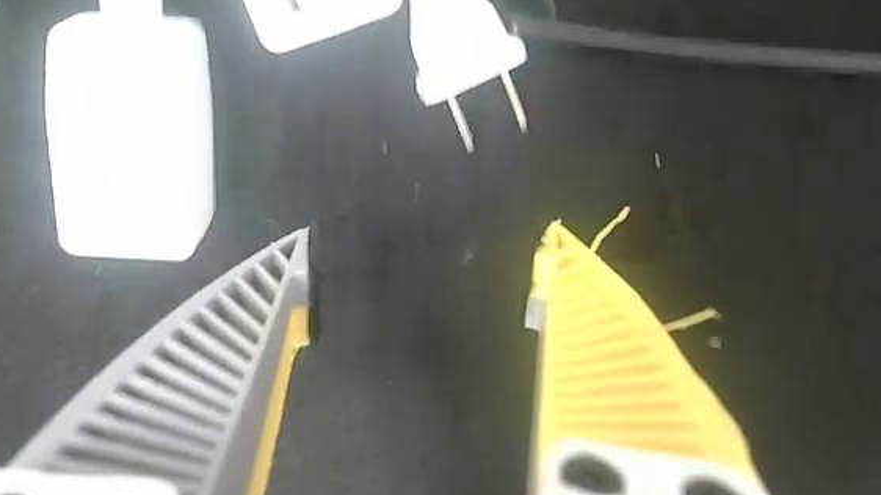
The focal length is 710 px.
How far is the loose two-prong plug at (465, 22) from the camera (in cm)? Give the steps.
Physical span ≈ 1.9 cm
Opposite edges: (410, 32), (500, 16)
Span in pixels = √((500 − 410)² + (32 − 16)²) = 91 px
Distance from the camera = focal length × physical span ÷ span in pixels = 710 × 1.9 ÷ 91 = 14.8 cm
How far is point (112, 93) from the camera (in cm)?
13.8
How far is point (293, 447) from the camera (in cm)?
19.5
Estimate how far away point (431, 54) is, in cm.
14.7
